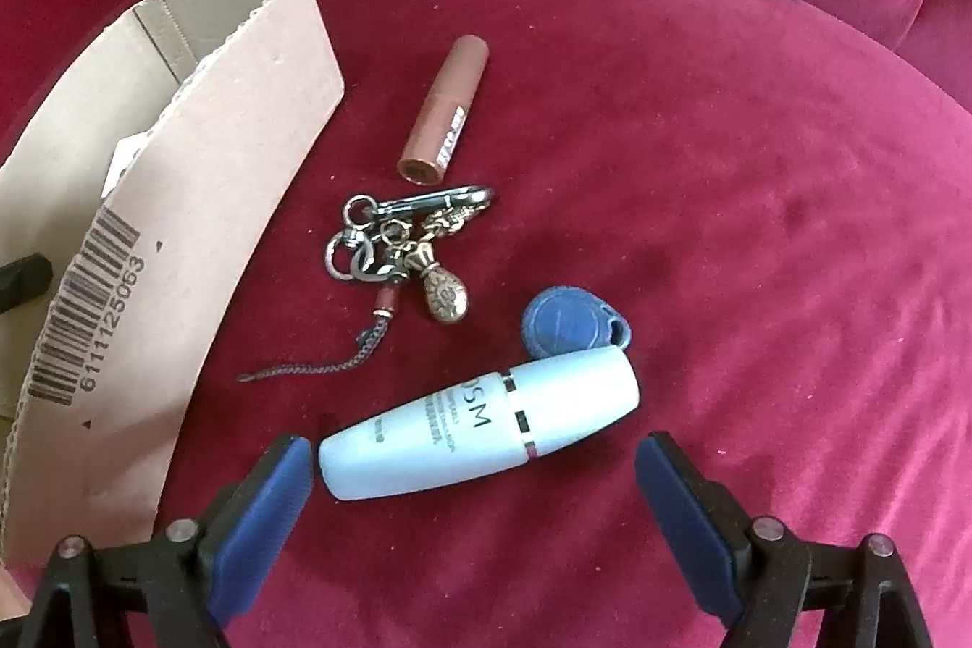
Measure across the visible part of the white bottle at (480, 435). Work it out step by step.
Real size ≈ 2.5 cm
Edges: (464, 383), (493, 473)
Apparent size = √((493 − 464)² + (473 − 383)²) = 95 px
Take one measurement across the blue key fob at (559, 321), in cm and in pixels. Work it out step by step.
Real size ≈ 3.1 cm
Edges: (522, 326), (619, 314)
Apparent size = √((619 − 522)² + (326 − 314)²) = 98 px
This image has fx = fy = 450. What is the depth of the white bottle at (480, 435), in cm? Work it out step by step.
Depth = focal length × real size / apparent size = 450 × 2.5 / 95 = 11.8 cm
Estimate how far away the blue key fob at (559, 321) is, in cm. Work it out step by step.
Depth = focal length × real size / apparent size = 450 × 3.1 / 98 = 14.2 cm
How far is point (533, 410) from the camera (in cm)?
10.9
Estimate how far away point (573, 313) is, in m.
0.133
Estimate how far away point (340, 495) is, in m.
0.112
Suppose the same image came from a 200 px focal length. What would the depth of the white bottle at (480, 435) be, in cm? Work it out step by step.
Depth = focal length × real size / apparent size = 200 × 2.5 / 95 = 5.3 cm
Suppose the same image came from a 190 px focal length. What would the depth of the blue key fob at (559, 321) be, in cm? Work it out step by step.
Depth = focal length × real size / apparent size = 190 × 3.1 / 98 = 6.0 cm
